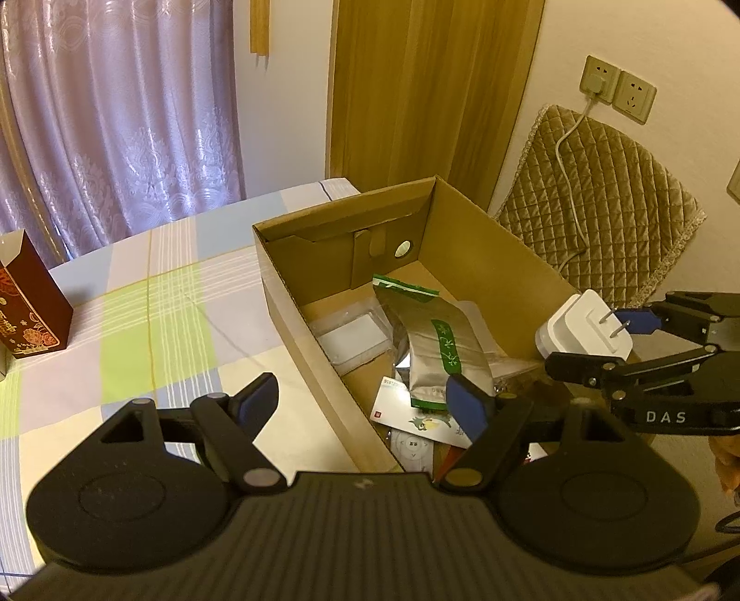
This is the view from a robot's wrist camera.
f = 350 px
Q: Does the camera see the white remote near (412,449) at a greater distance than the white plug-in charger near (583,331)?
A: yes
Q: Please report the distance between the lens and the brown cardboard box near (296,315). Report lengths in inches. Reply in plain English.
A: Close to 9.0 inches.
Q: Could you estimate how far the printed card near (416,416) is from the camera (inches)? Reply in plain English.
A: The depth is 10.3 inches.
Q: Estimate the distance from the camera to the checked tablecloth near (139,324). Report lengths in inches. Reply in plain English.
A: Roughly 13.8 inches from the viewpoint.
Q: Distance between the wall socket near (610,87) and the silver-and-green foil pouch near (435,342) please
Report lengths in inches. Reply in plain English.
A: Around 26.2 inches, point to point.
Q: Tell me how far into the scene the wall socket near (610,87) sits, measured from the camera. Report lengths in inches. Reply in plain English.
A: About 18.3 inches from the camera.
